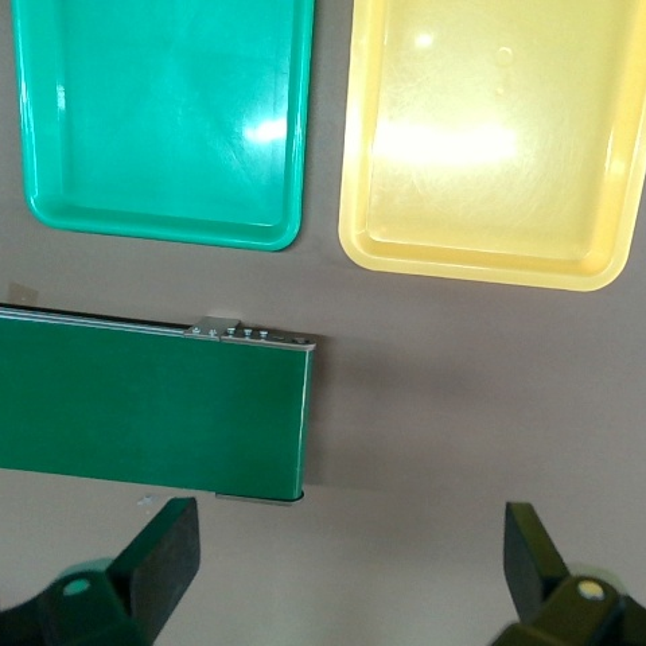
Figure out the three-component gripper-frame offset to the yellow tray at pixel (502, 115). Give it in centimetres.
=> 11.5cm to the right, 21.3cm up and 33.1cm forward, gripper frame.
does the gripper need to shift right to line up with the green tray at pixel (164, 108)
True or false?
=> False.
What is the remaining forward travel for the fingers to reach the green tray at pixel (164, 108)? Give it in centimetres.
=> 34.0cm from the fingertips.
